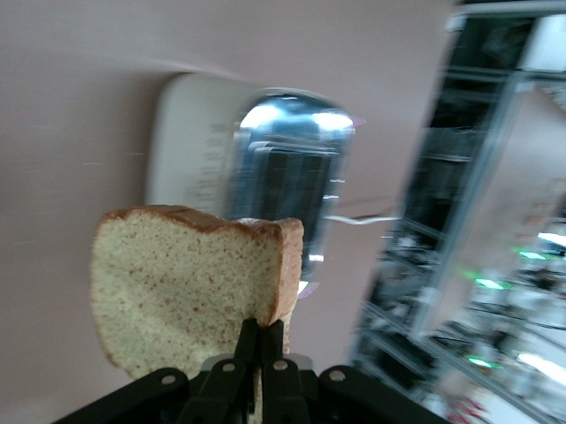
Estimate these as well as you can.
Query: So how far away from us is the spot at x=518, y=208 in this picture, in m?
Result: Its depth is about 1.847 meters.
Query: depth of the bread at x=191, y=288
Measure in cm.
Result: 15.8 centimeters.
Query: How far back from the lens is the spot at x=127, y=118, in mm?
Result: The spot at x=127, y=118 sits about 381 millimeters away.
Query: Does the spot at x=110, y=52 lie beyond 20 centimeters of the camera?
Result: Yes
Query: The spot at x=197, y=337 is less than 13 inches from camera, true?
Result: Yes
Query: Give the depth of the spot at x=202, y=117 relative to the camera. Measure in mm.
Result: It's roughly 326 millimeters from the lens.
